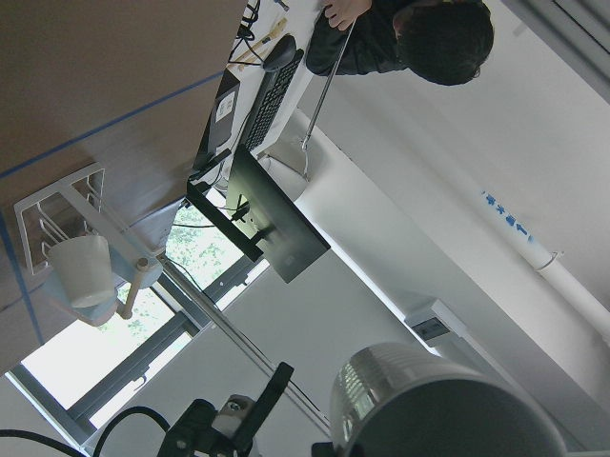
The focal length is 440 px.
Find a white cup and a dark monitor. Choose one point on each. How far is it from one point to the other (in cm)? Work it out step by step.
White cup: at (79, 259), depth ≈ 59.1 cm
Dark monitor: at (289, 242), depth ≈ 113.5 cm
Gap in the image plane ≈ 26.0 cm
Depth gap = 113.5 - 59.1 = 54.4 cm
Straight-line distance = √(gap in the image plane² + depth gap²) = √(26.0² + 54.4²) = 60.3 cm
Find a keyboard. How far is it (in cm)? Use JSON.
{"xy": [274, 86], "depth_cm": 125.3}
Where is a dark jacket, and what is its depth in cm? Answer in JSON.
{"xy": [372, 47], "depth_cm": 130.9}
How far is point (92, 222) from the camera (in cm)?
61.5
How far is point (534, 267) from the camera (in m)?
2.439
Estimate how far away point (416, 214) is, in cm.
237.3
